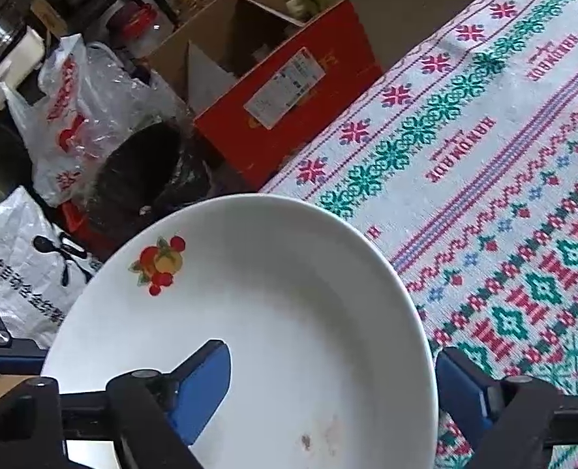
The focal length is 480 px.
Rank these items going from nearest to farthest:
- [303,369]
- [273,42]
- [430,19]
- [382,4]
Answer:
1. [303,369]
2. [273,42]
3. [430,19]
4. [382,4]

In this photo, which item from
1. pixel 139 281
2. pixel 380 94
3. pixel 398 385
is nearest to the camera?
pixel 398 385

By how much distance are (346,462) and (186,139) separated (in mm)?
765

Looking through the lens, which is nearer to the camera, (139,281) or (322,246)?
(322,246)

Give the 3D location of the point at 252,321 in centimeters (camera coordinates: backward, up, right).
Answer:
(-18.4, -3.3, -1.4)

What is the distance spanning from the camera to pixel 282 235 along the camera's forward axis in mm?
178

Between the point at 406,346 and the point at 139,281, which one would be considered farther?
the point at 139,281

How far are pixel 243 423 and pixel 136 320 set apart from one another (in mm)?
72

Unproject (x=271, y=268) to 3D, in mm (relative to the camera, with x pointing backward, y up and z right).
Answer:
(-183, -13, -7)

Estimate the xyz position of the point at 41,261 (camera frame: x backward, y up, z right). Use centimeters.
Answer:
(-70.4, -4.1, -39.6)

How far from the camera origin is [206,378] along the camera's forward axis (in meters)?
0.12

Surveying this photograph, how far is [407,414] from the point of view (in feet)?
0.42

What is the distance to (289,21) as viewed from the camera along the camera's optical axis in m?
0.76

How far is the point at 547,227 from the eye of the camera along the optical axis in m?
0.17

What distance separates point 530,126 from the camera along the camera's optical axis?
0.618 ft

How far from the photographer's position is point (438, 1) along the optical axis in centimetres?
113.9

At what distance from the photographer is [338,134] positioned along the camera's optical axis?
0.24 m

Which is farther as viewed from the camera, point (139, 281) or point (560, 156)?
point (139, 281)

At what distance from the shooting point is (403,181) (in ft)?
0.68

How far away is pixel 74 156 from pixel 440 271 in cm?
108.6

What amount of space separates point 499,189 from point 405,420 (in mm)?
104

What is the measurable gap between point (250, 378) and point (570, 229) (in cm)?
13.3

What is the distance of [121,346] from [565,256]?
7.32 inches
